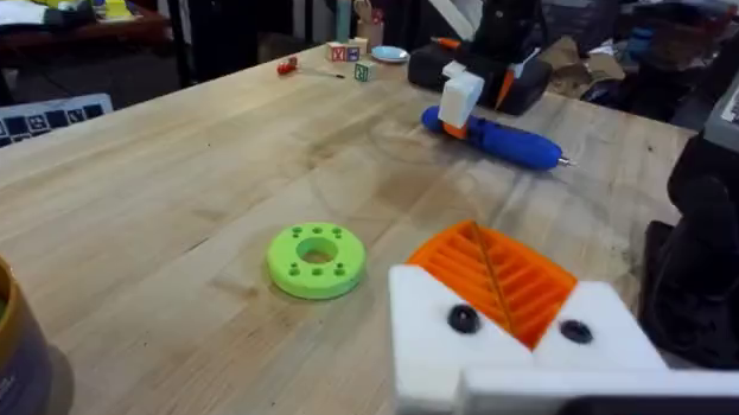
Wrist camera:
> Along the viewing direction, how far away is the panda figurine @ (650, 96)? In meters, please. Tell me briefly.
This photo doesn't show any panda figurine.
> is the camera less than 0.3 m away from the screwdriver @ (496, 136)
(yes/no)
No.
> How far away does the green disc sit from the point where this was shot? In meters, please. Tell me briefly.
The depth is 0.413 m.
